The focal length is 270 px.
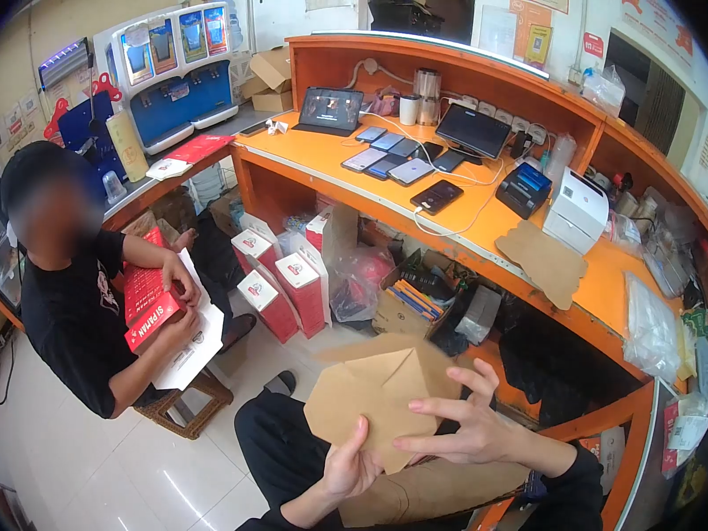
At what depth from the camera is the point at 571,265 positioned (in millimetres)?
555

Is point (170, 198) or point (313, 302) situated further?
point (170, 198)

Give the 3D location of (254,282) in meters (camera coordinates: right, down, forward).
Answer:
(-0.428, 0.071, 1.117)

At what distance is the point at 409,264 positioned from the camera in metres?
1.186

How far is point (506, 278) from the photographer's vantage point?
0.597 metres

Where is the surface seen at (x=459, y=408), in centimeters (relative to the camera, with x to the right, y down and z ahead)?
(8.0, 10.6, 17.2)

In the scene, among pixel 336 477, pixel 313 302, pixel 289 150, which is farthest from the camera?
pixel 313 302

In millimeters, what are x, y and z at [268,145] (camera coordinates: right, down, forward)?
(-321, -455, 922)

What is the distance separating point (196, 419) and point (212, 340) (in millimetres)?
697

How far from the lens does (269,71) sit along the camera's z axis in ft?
3.429

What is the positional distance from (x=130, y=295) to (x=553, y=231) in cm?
122.7

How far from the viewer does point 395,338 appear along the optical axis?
1058 mm

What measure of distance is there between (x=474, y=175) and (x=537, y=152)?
0.462 metres

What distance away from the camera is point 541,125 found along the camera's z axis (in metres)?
0.832

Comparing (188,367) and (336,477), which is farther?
(188,367)

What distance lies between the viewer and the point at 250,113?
1.360 meters

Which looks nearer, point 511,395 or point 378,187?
point 378,187

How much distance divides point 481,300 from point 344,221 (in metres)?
0.732

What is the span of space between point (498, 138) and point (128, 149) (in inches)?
56.98

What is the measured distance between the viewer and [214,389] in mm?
1004

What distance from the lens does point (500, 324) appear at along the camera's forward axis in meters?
1.202

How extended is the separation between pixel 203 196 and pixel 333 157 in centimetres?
184.1

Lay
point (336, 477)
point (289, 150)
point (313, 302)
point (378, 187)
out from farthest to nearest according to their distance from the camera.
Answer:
1. point (313, 302)
2. point (289, 150)
3. point (378, 187)
4. point (336, 477)
